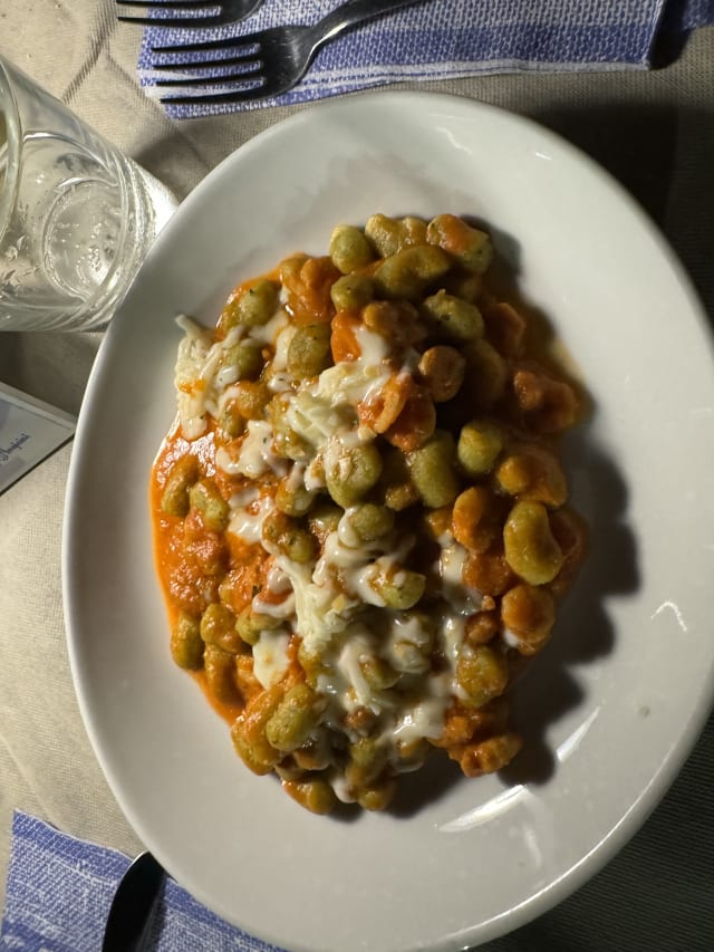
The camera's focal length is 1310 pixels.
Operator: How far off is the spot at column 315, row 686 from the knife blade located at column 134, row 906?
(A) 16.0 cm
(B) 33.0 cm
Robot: (A) 16.0 cm
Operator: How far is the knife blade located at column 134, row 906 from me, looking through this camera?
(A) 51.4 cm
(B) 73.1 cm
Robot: (A) 51.4 cm
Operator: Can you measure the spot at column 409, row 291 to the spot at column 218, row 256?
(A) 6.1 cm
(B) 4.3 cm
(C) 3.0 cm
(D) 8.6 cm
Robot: (D) 8.6 cm
